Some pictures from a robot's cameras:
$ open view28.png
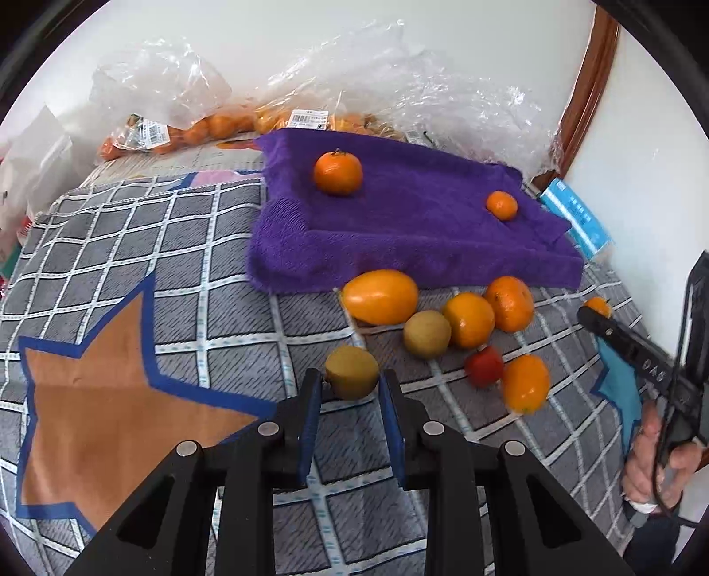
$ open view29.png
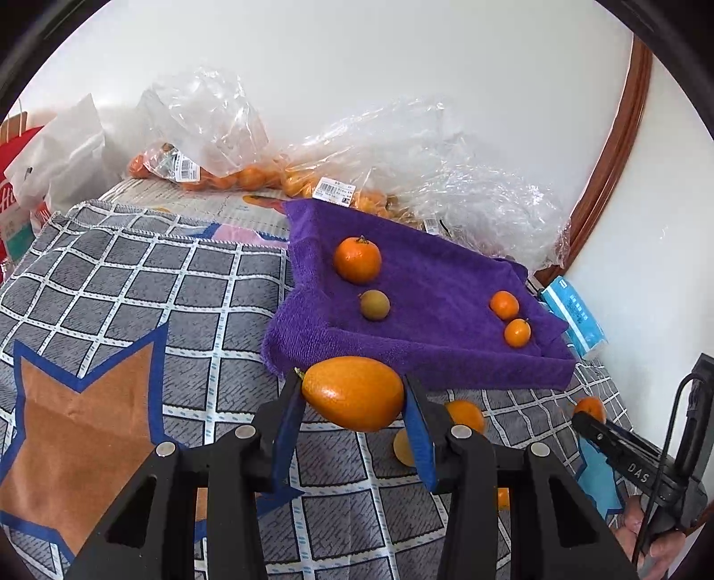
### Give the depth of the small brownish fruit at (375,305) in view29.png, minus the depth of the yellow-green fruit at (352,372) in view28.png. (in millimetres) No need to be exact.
98 millimetres

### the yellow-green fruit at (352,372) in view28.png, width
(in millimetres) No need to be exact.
23 millimetres

